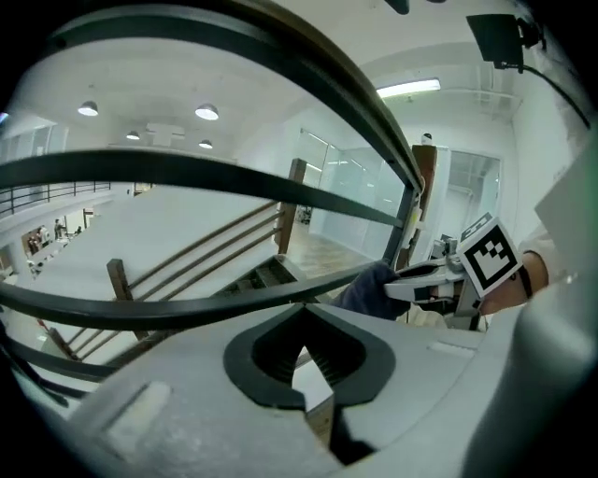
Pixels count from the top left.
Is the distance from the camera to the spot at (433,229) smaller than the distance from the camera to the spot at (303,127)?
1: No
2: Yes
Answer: 2
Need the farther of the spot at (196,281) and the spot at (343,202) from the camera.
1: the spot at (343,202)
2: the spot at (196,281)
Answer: 2
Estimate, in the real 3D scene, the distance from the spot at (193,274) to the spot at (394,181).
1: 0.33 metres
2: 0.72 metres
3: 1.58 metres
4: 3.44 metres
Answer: 4
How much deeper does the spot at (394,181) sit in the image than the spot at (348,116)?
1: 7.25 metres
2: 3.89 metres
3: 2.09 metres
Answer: 3
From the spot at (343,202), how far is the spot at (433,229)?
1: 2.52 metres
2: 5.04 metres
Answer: 1
